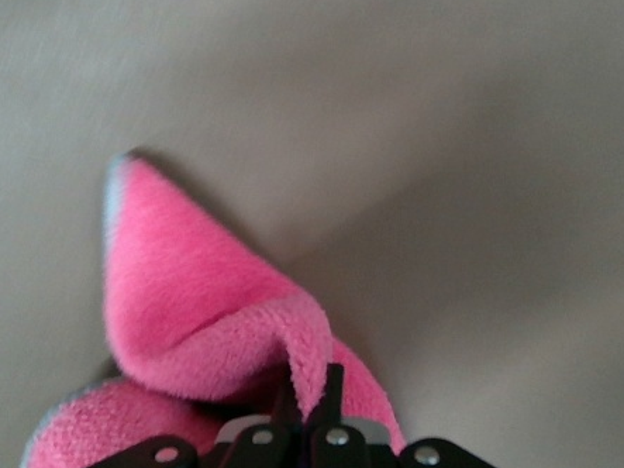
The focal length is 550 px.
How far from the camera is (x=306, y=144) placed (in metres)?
0.176

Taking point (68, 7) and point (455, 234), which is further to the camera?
point (455, 234)

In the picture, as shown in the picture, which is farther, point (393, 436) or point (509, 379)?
point (509, 379)

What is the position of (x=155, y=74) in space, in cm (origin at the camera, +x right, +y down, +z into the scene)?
(-4.7, -4.8, 16.5)

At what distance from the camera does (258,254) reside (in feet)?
0.612

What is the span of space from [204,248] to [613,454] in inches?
7.78

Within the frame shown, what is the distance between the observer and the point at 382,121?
0.577 feet

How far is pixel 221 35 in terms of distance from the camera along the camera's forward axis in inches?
6.42

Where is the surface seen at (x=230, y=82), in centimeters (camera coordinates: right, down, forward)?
(-2.5, -4.7, 16.8)

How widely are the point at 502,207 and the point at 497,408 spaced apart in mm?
84

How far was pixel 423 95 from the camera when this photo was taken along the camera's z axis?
17.4 cm

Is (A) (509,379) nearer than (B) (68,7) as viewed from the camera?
No

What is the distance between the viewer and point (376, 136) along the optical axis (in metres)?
0.177

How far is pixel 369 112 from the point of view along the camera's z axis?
175 mm

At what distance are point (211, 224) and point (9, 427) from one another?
104mm

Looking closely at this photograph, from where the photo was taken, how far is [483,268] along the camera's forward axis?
0.197 meters

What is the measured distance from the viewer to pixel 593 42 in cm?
17.4

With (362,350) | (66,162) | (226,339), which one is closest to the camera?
(226,339)

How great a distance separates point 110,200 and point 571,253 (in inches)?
6.38

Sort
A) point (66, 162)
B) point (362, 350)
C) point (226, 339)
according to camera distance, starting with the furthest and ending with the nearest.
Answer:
point (362, 350) > point (66, 162) > point (226, 339)

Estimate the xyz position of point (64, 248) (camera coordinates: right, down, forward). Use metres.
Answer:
(-0.079, 0.004, 0.180)

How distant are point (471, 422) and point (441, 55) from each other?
14.2 cm

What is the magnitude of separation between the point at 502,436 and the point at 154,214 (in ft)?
0.532
